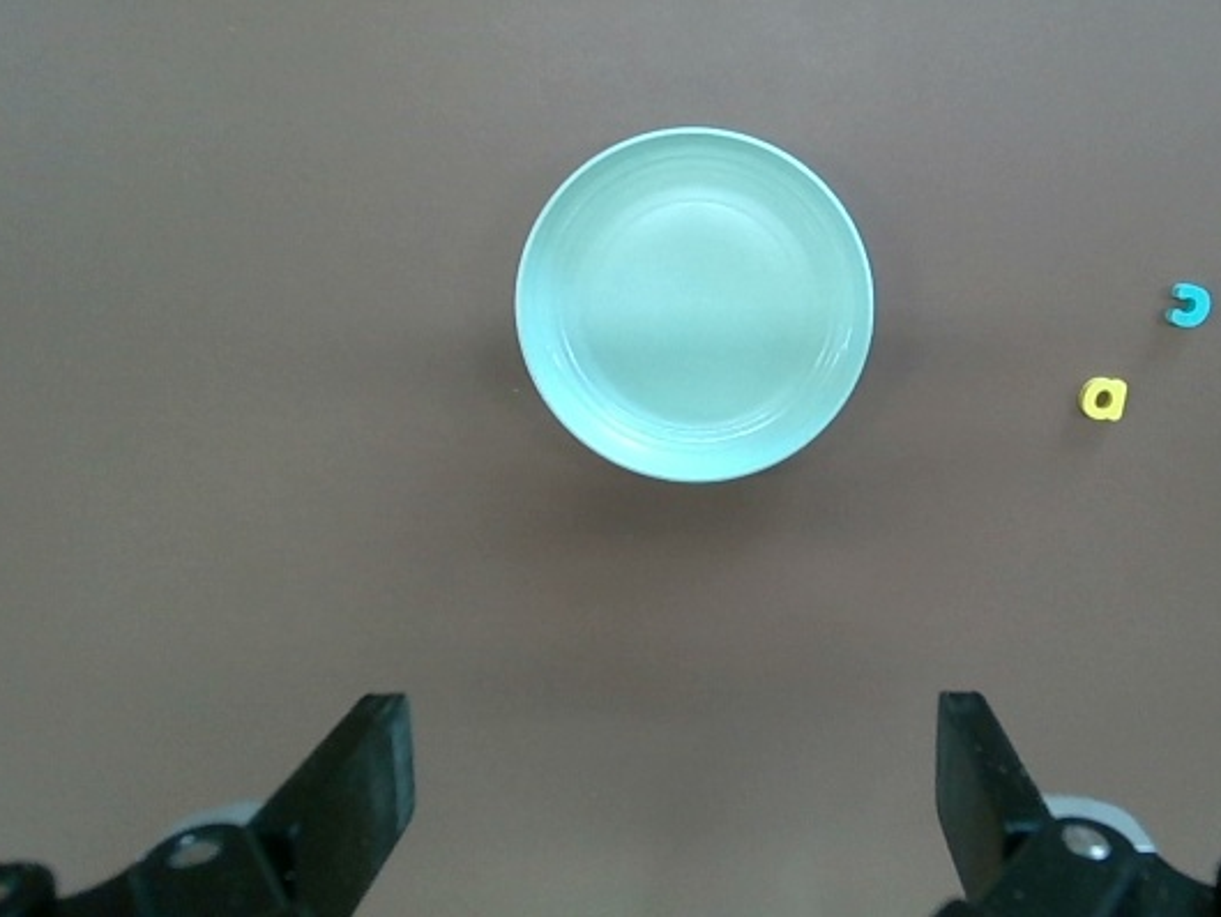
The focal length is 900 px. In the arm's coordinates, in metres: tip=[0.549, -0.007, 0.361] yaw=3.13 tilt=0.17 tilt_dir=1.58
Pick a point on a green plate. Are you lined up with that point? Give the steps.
Green plate: pixel (696, 284)
Where the gripper would land: (712, 322)
Gap right in the picture ≈ -0.008 m
Gap up in the picture ≈ 0.022 m
Picture right, in the arm's axes = (cos(yaw), sin(yaw)) = (cos(3.13), sin(3.13)) = (-1.000, 0.012)
Picture up, in the arm's axes = (-sin(yaw), cos(yaw)) = (-0.012, -1.000)
Move = gap right × picture right + gap up × picture up = -0.008 × (-1.000, 0.012) + 0.022 × (-0.012, -1.000) = (0.008, -0.022) m
Target = tip + move = (0.549, -0.007) + (0.008, -0.022) = (0.557, -0.029) m
Length of the move = √(0.008² + (-0.022)²) = 0.023 m
Lined up (within 0.02 m)? 0.023 ≥ 0.02, so no
